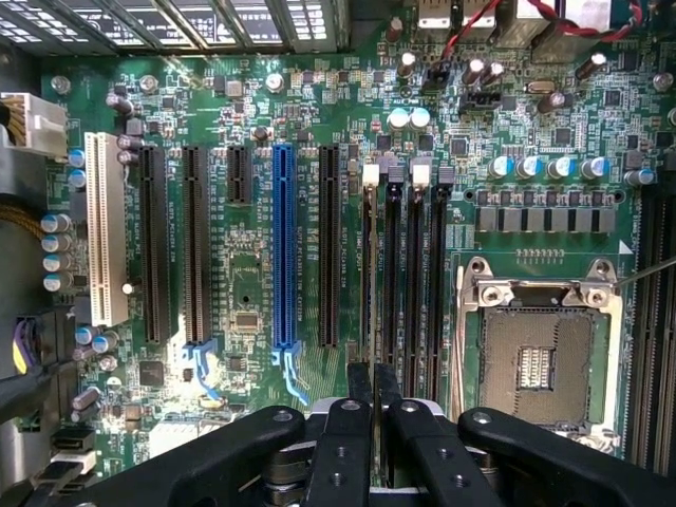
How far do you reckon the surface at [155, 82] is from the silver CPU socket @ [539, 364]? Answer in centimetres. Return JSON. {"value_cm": 21.8}
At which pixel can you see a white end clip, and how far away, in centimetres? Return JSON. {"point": [370, 174], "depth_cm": 17.4}
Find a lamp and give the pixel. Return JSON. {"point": null}
